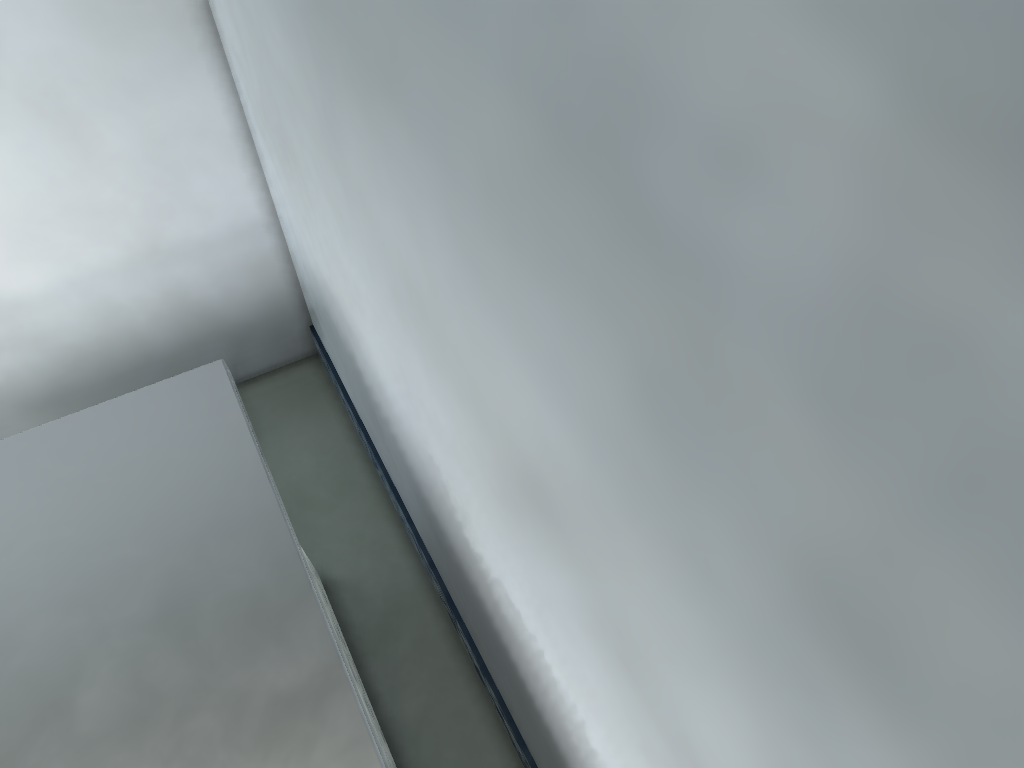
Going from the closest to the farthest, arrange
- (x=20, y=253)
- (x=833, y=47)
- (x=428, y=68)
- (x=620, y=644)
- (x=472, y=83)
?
(x=833, y=47), (x=472, y=83), (x=428, y=68), (x=620, y=644), (x=20, y=253)

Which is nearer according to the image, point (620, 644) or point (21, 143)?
point (620, 644)

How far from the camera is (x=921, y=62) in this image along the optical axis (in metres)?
0.141

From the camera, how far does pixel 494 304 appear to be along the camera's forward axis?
44.2 centimetres

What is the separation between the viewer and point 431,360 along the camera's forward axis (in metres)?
0.683

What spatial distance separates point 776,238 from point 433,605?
151.2 centimetres

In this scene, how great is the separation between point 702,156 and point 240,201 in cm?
145.5

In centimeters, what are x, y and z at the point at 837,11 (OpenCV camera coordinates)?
(7.8, -9.0, 15.3)

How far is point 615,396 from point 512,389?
155 millimetres

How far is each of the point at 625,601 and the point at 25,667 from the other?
0.690 m

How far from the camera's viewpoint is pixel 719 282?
0.228 metres

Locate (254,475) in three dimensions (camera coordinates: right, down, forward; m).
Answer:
(-0.343, 0.122, 0.846)

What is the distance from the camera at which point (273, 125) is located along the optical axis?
3.354 feet

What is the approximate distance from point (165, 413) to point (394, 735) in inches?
36.29

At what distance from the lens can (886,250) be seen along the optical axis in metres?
0.166

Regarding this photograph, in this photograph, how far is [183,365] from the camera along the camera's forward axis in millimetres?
1731

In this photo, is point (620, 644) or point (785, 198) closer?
point (785, 198)

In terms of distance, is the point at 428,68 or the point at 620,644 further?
the point at 620,644

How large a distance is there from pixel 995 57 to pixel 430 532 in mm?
1270

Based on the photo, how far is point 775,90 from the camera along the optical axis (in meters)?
0.176

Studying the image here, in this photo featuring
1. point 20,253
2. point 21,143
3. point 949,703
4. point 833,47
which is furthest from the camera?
point 20,253

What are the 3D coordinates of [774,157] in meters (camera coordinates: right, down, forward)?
(0.077, -0.066, 0.186)

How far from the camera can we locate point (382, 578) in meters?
1.592
